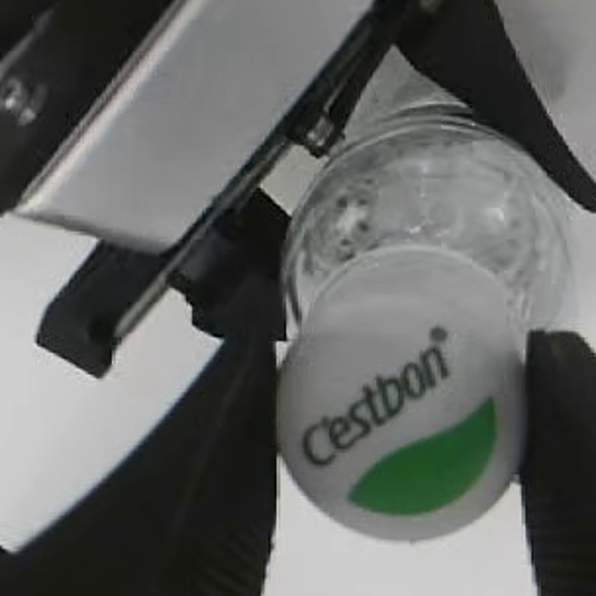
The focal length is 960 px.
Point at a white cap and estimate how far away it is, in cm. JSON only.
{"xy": [402, 400], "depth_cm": 11.3}
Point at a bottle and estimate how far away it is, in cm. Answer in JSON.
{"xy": [424, 263], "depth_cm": 12.2}
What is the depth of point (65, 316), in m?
0.222
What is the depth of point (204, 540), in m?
0.083
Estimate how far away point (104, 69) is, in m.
0.125
